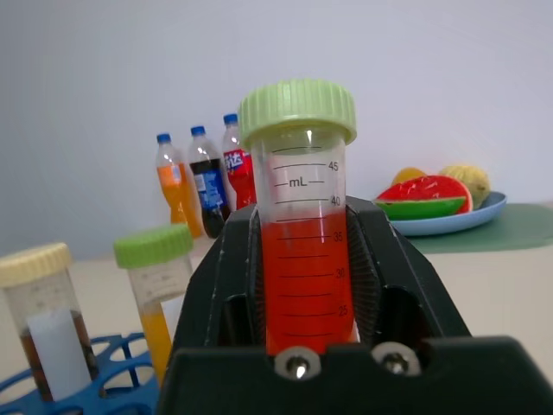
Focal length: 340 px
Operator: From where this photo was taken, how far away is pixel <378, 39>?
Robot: 575 mm
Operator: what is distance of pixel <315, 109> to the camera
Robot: 81 mm
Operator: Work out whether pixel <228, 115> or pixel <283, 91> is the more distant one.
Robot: pixel <228, 115>
